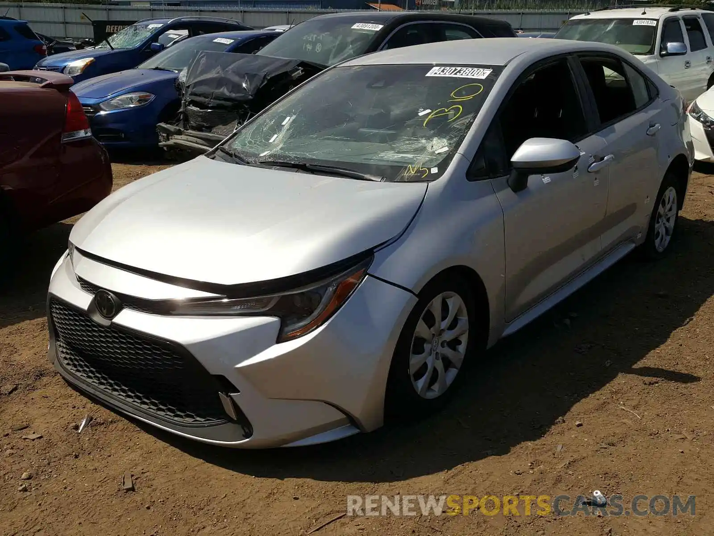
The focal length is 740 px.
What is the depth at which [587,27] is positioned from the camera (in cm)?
1141

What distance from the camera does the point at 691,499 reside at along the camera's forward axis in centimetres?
281

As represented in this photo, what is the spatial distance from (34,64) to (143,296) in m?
15.4

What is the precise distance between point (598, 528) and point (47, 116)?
13.8 feet

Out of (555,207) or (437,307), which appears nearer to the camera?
(437,307)

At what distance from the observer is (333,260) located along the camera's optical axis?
111 inches

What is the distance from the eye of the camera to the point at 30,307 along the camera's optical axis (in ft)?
15.2

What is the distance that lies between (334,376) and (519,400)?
116cm

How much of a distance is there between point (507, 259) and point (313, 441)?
132 centimetres

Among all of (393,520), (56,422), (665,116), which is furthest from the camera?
(665,116)

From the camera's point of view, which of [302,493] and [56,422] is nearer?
[302,493]

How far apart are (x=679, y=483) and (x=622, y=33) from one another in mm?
9710

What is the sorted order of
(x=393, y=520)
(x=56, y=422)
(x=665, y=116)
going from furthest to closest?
(x=665, y=116) > (x=56, y=422) > (x=393, y=520)

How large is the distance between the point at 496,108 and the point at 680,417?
1.70 m

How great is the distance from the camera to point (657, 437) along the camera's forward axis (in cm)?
322

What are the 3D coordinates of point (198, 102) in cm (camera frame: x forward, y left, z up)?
(769, 166, 173)

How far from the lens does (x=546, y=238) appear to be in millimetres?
3816

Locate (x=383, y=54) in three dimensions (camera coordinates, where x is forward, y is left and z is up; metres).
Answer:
(4.46, -0.16, 1.29)

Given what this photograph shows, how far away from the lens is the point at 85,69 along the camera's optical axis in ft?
36.2

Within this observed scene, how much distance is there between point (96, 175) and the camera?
5219mm

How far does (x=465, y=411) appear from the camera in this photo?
342cm

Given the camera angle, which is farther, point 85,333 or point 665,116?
point 665,116

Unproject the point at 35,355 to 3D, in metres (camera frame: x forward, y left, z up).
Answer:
(3.98, 1.74, -0.47)
